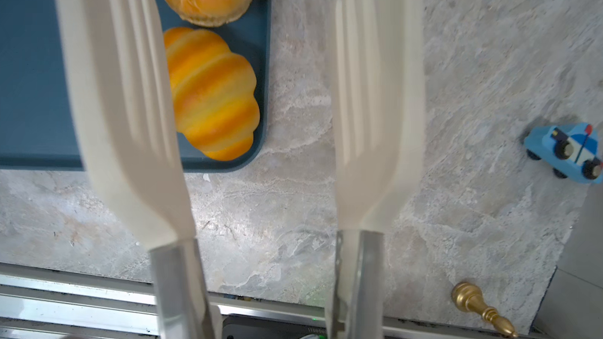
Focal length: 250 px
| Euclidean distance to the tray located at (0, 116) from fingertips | 25 cm |
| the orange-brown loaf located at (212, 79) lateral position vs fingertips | Left: 4 cm |
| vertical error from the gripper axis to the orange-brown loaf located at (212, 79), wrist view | Up: 7 cm |
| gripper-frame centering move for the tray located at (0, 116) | Left: 21 cm, then up: 4 cm |
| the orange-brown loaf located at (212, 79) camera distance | 16 cm |
